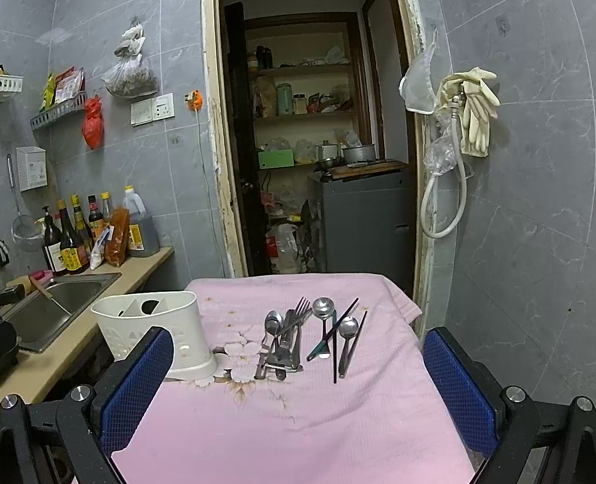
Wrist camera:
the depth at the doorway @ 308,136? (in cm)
Approximately 218.4 centimeters.
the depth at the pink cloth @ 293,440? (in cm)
Approximately 29.4 centimeters.
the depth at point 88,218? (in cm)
Approximately 92.5 centimeters.
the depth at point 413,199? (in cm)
Approximately 107.2 centimeters.
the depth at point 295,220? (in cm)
Approximately 211.1 centimeters.
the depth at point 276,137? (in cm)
Approximately 217.6 centimeters.
